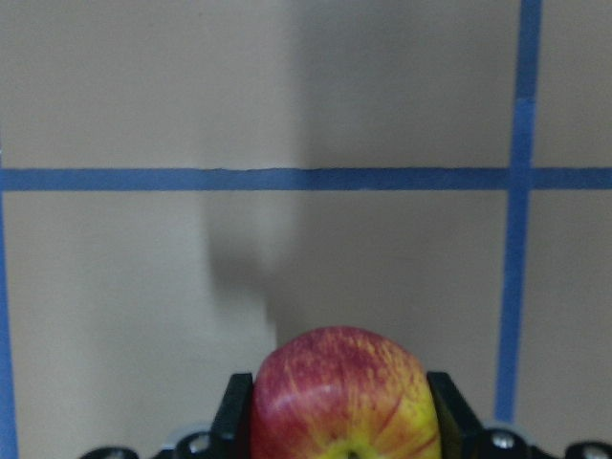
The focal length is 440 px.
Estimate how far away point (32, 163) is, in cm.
19.7
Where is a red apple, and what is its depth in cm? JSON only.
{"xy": [340, 392], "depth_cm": 13.0}
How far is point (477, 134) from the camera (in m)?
0.198
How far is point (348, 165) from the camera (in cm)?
19.9
